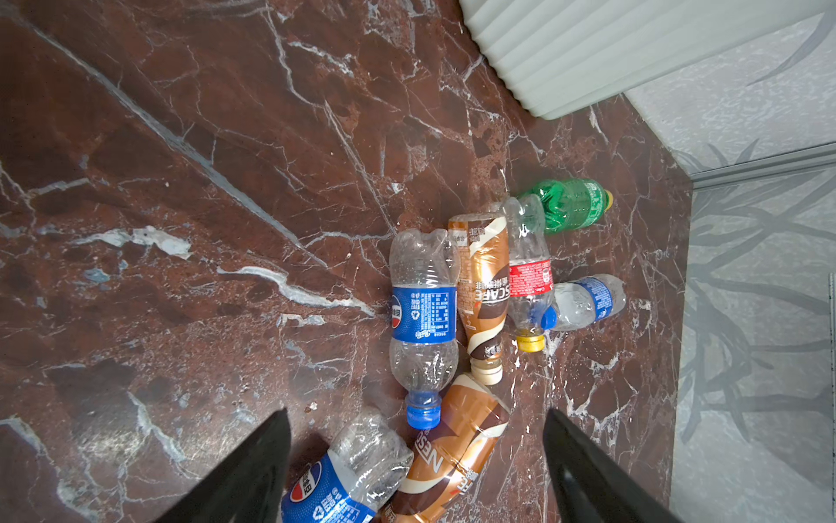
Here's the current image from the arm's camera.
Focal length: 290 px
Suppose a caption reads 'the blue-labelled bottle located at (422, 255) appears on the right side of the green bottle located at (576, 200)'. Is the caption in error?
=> Yes
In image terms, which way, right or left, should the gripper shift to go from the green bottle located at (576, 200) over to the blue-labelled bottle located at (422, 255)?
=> Left
